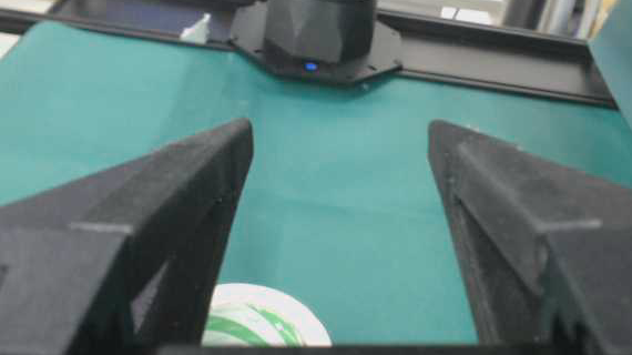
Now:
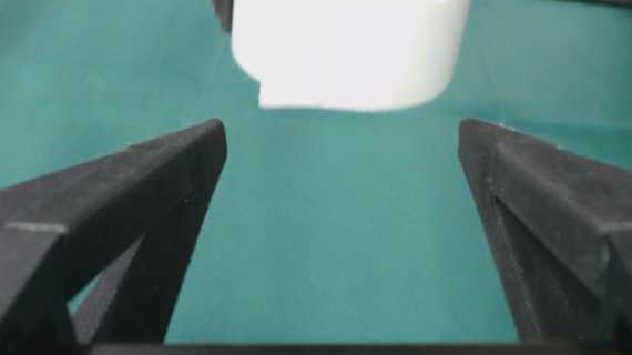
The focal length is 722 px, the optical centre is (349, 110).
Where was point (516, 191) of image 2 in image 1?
on the gripper
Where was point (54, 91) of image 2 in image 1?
[42, 178]
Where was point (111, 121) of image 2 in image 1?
hidden
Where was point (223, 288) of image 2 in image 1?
out of view
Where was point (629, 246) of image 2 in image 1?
on the gripper
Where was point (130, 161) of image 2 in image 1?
on the gripper
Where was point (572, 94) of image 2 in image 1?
hidden
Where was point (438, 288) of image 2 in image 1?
out of view
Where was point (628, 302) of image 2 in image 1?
on the gripper
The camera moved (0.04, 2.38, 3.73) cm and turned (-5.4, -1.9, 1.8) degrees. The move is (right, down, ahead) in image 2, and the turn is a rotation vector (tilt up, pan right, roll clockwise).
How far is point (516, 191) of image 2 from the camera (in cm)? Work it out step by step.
Match in image 1: it moves with the camera, so can't triangulate
Depth: about 12.1 cm
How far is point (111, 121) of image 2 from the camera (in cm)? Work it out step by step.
Match in image 1: hidden, so can't triangulate
Depth: about 58.1 cm
